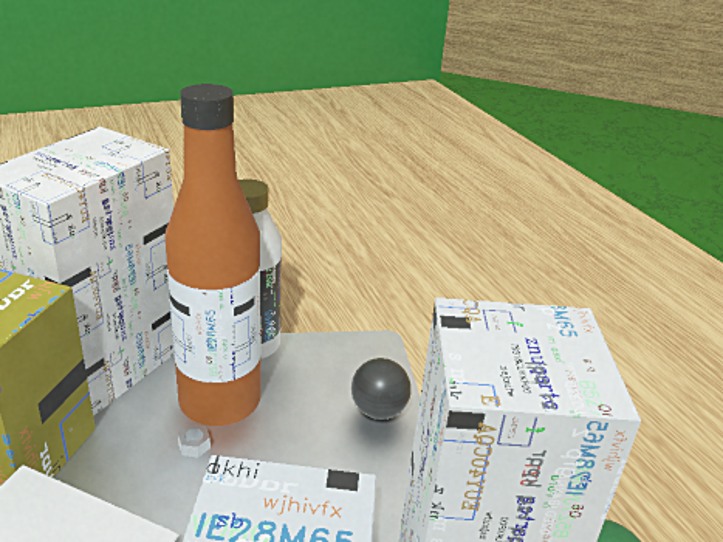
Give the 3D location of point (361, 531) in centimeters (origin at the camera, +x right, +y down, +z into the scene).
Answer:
(-0.1, 14.1, 38.8)

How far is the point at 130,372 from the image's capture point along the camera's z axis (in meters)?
0.512

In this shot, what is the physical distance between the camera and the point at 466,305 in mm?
324

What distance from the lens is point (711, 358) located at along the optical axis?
1.981ft

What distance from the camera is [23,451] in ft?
1.342

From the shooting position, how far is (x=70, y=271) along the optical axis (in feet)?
1.400

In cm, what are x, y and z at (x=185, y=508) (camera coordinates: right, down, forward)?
(-10.9, 14.6, 43.5)

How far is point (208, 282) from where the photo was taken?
429 millimetres

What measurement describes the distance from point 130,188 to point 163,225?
47mm

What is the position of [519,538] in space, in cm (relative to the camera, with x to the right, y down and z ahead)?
(6.6, 11.3, 30.8)

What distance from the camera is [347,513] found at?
0.398m

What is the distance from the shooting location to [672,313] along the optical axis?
2.150 feet

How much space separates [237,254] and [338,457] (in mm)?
157

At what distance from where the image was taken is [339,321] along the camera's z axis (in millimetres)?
608
